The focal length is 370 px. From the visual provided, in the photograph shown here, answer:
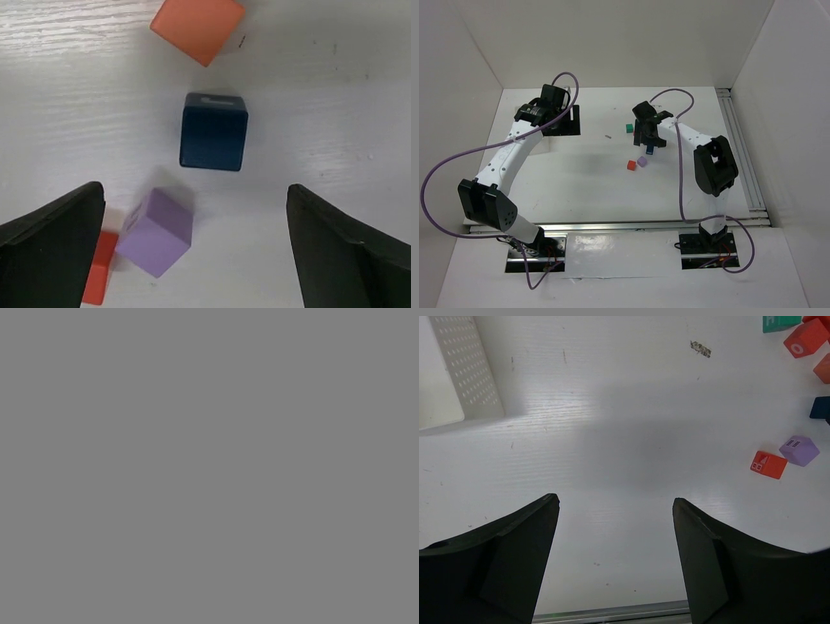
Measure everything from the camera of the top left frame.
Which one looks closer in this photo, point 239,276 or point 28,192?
point 28,192

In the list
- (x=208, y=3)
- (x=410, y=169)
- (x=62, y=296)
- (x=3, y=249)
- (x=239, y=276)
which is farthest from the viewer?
(x=239, y=276)

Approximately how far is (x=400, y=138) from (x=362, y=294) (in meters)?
0.154

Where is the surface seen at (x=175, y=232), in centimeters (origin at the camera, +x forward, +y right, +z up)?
(19.6, -1.6, -4.1)

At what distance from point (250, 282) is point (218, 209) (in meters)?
0.059

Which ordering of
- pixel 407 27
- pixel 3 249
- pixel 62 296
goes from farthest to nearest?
pixel 407 27
pixel 62 296
pixel 3 249

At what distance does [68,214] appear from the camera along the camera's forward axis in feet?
0.374

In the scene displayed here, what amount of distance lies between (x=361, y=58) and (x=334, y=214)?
0.112 meters

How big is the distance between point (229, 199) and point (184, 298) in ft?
0.266

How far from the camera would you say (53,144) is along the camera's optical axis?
0.205m

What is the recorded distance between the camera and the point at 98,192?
144 millimetres

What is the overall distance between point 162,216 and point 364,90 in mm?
125

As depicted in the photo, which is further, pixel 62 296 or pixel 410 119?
pixel 410 119

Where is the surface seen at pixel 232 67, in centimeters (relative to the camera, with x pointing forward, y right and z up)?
(18.9, 1.4, 4.4)

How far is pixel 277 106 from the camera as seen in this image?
197 millimetres

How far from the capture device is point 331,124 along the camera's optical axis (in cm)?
20.1

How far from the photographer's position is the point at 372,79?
19.1 centimetres

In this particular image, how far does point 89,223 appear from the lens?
133 mm

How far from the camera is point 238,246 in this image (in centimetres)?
23.3

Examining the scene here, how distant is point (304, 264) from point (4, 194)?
0.581 ft

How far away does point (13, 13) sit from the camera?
17.8 cm

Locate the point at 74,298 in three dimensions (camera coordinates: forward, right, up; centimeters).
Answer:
(11.9, -4.2, -4.6)

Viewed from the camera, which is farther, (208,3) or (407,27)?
(407,27)
